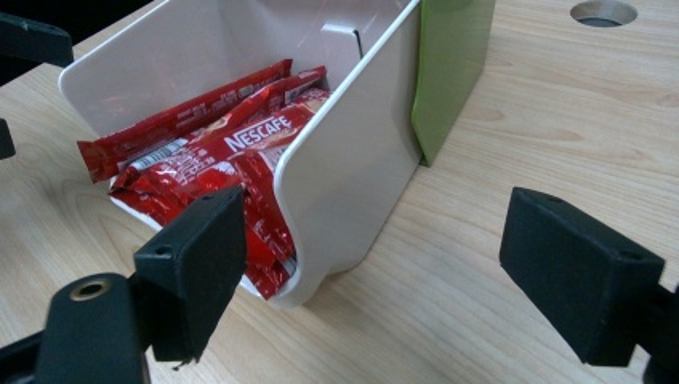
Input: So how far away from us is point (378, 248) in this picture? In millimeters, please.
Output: 203
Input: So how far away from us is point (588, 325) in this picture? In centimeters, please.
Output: 6.9
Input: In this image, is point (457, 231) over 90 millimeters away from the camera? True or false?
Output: true
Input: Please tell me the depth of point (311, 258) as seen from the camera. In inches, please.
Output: 5.6
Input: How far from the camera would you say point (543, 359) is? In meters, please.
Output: 0.156
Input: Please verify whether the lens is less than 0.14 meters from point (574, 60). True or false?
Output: false
